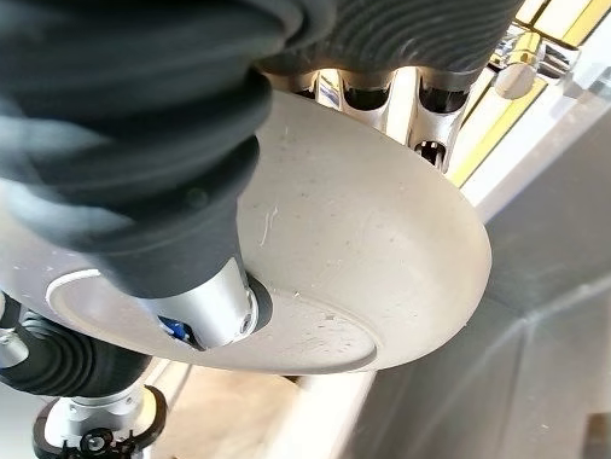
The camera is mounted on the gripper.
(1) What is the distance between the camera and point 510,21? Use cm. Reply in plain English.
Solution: From the viewpoint of this photo, point 510,21 is 8.2 centimetres away.
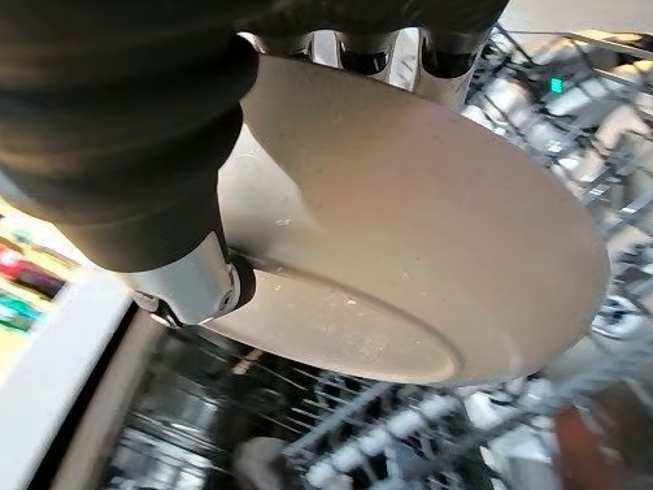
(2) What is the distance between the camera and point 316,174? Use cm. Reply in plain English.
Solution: From the viewpoint of this photo, point 316,174 is 10.3 centimetres away.
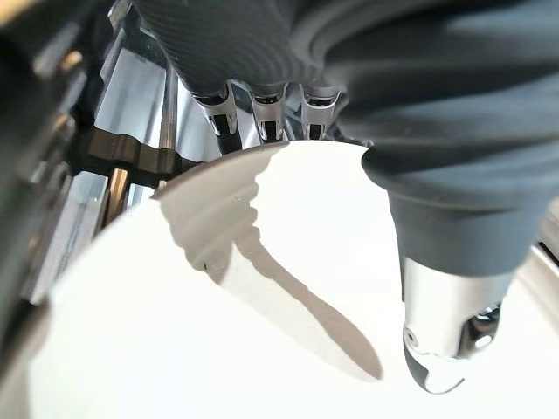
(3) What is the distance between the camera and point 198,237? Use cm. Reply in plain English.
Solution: From the viewpoint of this photo, point 198,237 is 13.4 centimetres away.
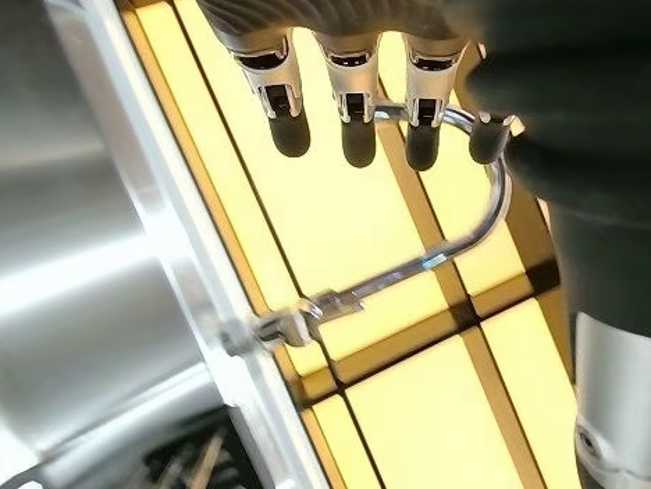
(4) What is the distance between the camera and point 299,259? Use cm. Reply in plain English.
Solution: From the viewpoint of this photo, point 299,259 is 64.7 centimetres away.
